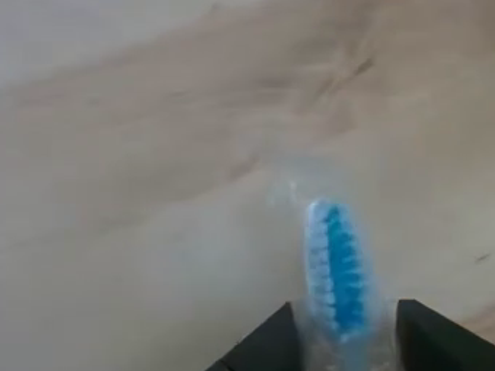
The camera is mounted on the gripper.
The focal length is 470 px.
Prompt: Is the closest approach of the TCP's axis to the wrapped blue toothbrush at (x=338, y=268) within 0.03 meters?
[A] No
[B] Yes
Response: [B]

